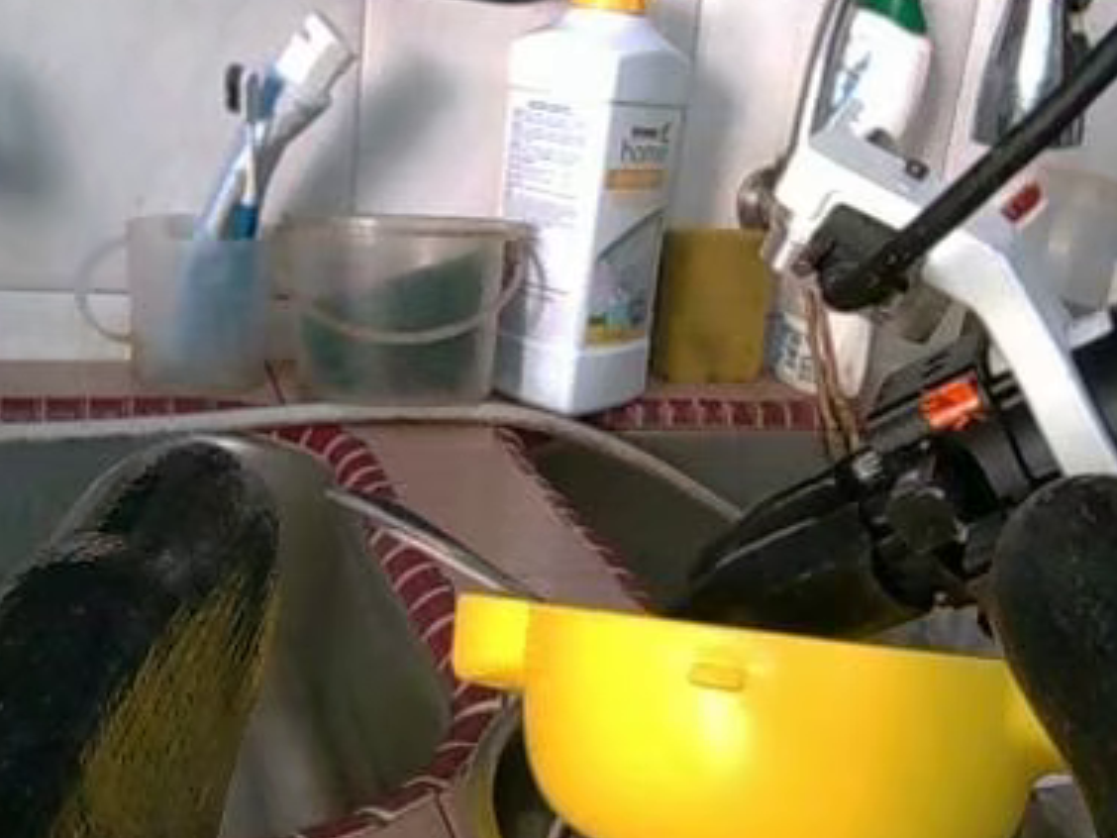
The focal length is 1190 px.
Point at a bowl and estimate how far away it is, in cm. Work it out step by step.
Position in the image: (744, 759)
Opposite edges: (526, 733), (1030, 795)
Size in pixels = √((1030 - 526)² + (795 - 733)²) = 508 px
Physical size ≈ 9.9 cm
Depth = focal length × physical size / size in pixels = 1190 × 9.9 / 508 = 23.2 cm
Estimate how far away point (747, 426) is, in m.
0.702
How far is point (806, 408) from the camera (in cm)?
72.9
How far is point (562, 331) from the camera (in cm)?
62.7
